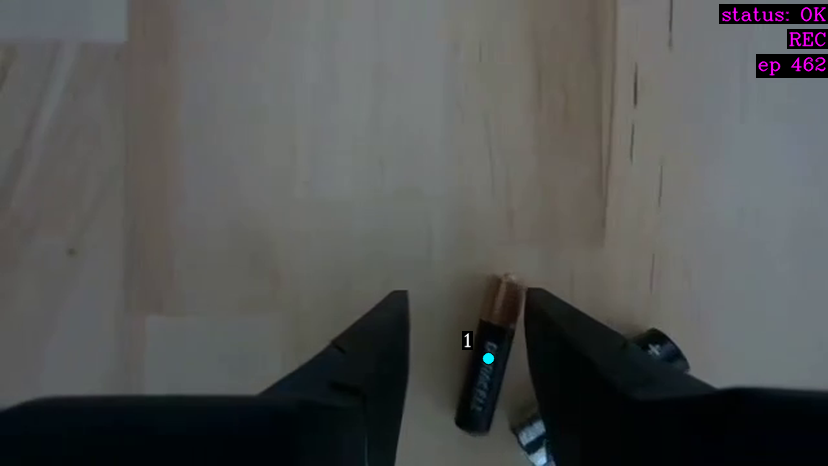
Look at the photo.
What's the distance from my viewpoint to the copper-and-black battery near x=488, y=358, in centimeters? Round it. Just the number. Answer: 12
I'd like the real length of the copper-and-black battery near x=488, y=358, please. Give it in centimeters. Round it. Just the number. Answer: 4
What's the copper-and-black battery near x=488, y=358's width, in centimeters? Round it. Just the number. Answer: 1
